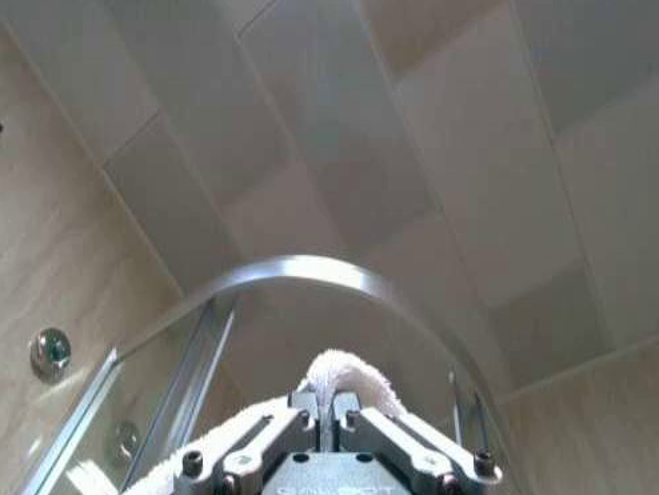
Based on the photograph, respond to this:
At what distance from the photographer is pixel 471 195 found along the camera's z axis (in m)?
1.235

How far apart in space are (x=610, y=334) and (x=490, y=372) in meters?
0.344

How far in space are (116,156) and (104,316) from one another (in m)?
0.385

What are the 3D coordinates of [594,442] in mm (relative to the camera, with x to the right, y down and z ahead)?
(726, 403, 1235)

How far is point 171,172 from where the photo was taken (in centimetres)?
132.4

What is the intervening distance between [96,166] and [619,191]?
1.505m

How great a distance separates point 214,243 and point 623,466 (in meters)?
1.232

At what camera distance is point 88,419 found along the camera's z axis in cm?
101.6

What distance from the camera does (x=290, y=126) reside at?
1225 mm

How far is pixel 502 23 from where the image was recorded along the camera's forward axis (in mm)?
1071

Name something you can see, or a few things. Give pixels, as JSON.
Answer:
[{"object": "towel", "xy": [343, 372]}]

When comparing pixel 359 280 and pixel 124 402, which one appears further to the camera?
pixel 124 402

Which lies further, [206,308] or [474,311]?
[474,311]

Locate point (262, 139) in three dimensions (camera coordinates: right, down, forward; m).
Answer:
(-0.194, -0.232, 1.250)

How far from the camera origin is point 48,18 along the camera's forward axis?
1.194 m

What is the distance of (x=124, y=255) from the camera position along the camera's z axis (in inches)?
52.45

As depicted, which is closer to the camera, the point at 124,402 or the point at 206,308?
the point at 206,308

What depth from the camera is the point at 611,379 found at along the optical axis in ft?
4.334
